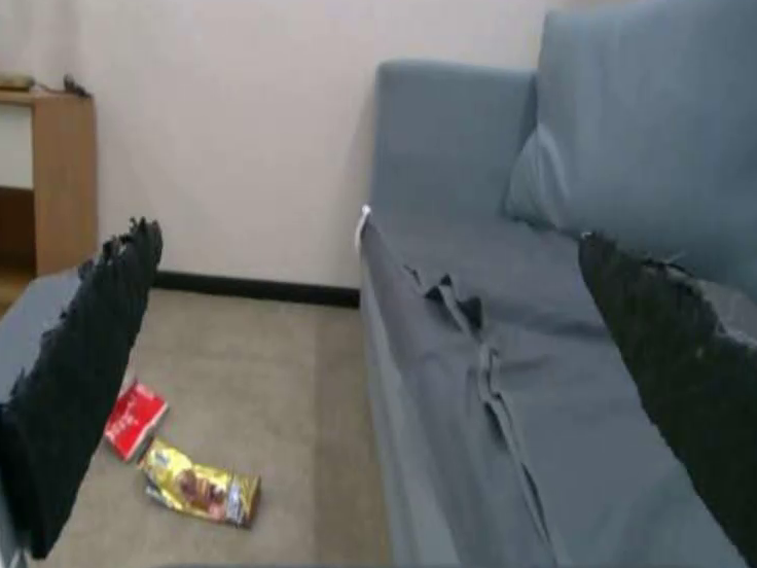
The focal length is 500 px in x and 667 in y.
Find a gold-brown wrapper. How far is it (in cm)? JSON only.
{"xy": [213, 494], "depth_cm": 82.2}
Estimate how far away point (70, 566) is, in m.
0.695
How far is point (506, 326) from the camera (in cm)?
59.2
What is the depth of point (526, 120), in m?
1.344
